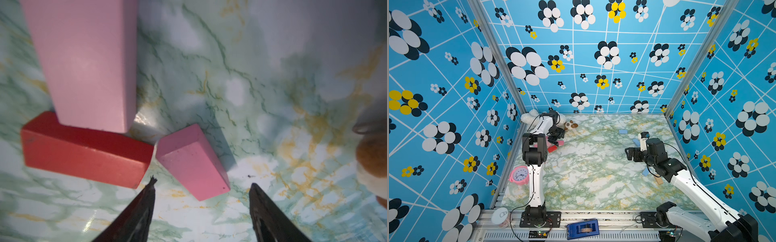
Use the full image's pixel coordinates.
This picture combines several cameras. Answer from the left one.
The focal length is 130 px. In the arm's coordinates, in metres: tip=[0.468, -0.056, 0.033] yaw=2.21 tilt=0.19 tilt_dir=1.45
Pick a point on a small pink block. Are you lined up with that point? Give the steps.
Small pink block: at (192, 161)
Going straight down, the gripper lands at: (199, 186)
Offset right in the image ≈ -0.004 m
Offset up in the image ≈ 0.027 m
Image right, in the arm's axes = (cos(yaw), sin(yaw)) = (cos(2.21), sin(2.21)) = (-0.597, 0.803)
Image up, in the arm's axes = (-sin(yaw), cos(yaw)) = (-0.803, -0.597)
Move = offset right × image right + offset up × image up = -0.004 × (-0.597, 0.803) + 0.027 × (-0.803, -0.597) = (-0.019, -0.019) m
New position = tip + move = (0.468, -0.056) + (-0.019, -0.019) = (0.449, -0.075) m
Length of the move = √((-0.019)² + (-0.019)²) = 0.027 m
Lined up (within 0.02 m)? 0.027 ≥ 0.02, so no
